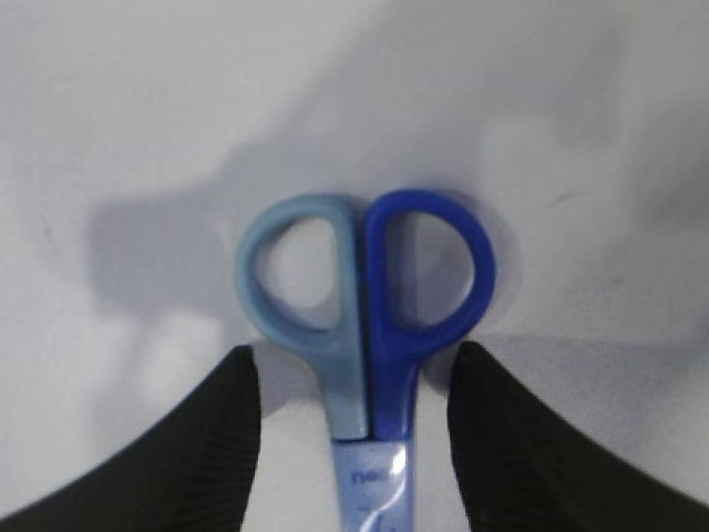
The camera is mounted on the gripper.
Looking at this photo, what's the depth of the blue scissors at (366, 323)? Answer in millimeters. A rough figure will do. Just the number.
113

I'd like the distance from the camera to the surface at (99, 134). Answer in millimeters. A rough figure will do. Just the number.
107

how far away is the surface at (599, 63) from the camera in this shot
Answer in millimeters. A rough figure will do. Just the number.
103

